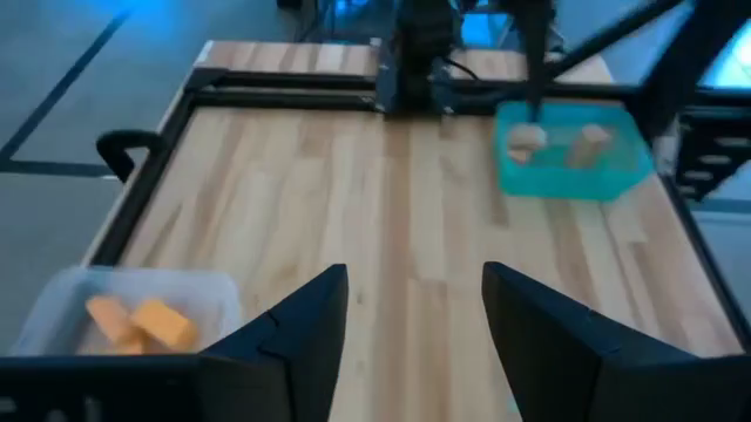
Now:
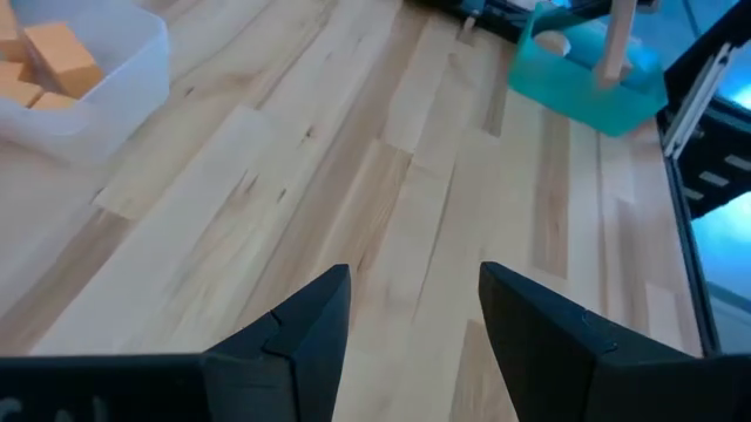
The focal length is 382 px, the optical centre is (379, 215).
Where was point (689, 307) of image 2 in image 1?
[729, 327]
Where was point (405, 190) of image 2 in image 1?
[452, 318]
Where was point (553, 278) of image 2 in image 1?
hidden
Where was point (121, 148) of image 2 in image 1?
hidden
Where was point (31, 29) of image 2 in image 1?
[135, 315]
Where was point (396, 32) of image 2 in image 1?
[388, 157]
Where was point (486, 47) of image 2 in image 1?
[467, 134]
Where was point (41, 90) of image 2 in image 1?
hidden
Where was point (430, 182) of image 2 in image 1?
[468, 300]
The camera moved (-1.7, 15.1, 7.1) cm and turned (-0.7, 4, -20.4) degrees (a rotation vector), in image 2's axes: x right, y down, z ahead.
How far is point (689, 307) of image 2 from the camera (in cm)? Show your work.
In image 1: (729, 327)
Lens distortion: small
Corrected for the turn = (729, 327) rotated by (0.7, -4, 20.4) degrees = (627, 420)
Parallax in y = 420 − 307 = 113 px
Pixels from centre = 420 − 215 = 205 px
Depth = (focal length × move down − pixels from centre × move ahead) / parallax = (382 × 15.1 − 205 × 7.1) / 113 = (5768.2 − 1455.5) / 113 = 4312.7 / 113 = 38.2 cm
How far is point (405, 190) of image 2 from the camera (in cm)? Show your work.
In image 1: (452, 318)
Lens distortion: small
Corrected for the turn = (452, 318) rotated by (0.7, -4, 20.4) degrees = (386, 326)
Parallax in y = 326 − 190 = 136 px
Pixels from centre = 326 − 215 = 111 px
Depth = (focal length × move down − pixels from centre × move ahead) / parallax = (382 × 15.1 − 111 × 7.1) / 136 = (5768.2 − 788.1) / 136 = 4980.1 / 136 = 36.6 cm
